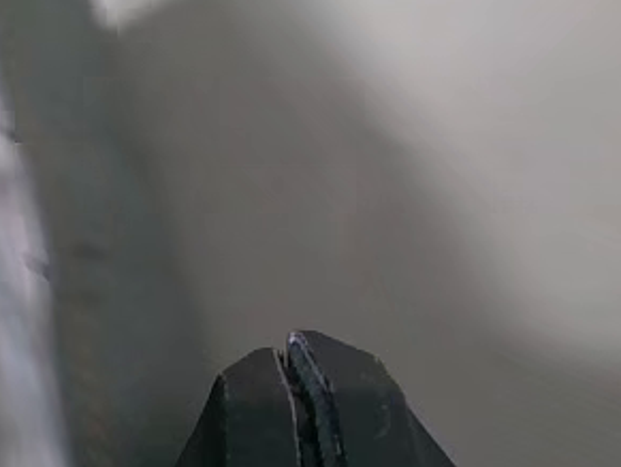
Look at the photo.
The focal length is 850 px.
How do point column 402, row 116 and point column 340, row 423 compare, which is closer to the camera? -> point column 340, row 423
As seen in the photo, which lies farther from the camera: point column 513, row 250 or point column 312, row 397? -> point column 513, row 250
which is nearer, point column 596, row 335 or point column 444, row 457 -> point column 444, row 457
I'd like the distance from the camera to point column 331, row 114. Measure in millimeters. Number only. -> 130
Can you measure point column 402, row 116 to point column 331, row 114 (millimeters)? Number only. -> 11
